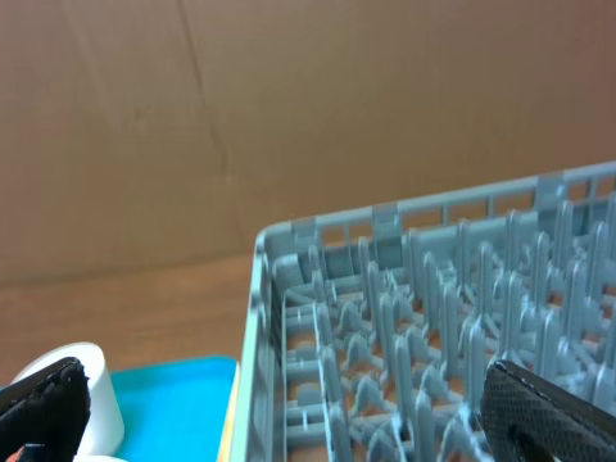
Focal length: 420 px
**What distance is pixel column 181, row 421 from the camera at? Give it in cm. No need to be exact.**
Depth: 38 cm.

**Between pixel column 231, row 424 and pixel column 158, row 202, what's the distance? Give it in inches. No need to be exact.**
Roughly 15 in in a straight line.

